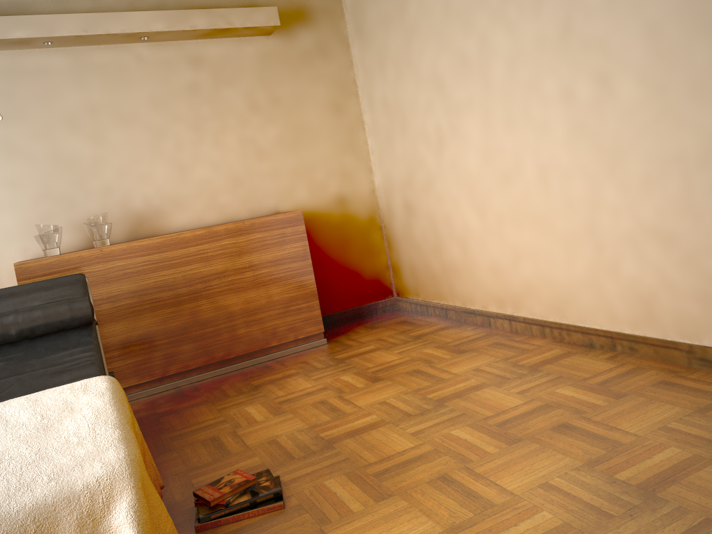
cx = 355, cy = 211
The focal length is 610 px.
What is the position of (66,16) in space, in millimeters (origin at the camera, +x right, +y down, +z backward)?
(-1719, -1160, -3646)

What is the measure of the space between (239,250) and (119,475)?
2.30m

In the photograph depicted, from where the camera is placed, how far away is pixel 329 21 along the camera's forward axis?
15.2ft

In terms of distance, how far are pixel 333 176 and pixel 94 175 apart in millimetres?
1639

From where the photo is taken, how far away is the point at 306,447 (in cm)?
240

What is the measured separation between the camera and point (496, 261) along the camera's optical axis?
3557 millimetres

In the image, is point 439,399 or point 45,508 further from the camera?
point 439,399

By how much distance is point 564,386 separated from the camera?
8.35 ft

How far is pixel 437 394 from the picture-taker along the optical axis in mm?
2726

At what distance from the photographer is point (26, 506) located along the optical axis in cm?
147

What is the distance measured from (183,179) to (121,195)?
1.34 ft

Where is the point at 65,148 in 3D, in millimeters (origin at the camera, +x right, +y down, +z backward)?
(-1808, -394, -3826)

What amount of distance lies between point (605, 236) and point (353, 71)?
8.24 ft

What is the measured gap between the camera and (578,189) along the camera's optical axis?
2897 millimetres

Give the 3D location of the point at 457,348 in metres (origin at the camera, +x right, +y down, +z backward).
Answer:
(0.56, 0.75, -3.40)

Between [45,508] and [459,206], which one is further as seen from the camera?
[459,206]

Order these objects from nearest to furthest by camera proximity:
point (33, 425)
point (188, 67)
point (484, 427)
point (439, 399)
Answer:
point (33, 425), point (484, 427), point (439, 399), point (188, 67)

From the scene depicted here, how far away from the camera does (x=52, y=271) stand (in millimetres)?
3368

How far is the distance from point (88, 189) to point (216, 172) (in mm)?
817

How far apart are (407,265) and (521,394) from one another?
79.7 inches

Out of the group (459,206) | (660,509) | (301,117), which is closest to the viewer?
(660,509)

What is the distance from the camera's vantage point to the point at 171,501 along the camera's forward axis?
2144 mm

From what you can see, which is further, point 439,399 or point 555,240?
point 555,240
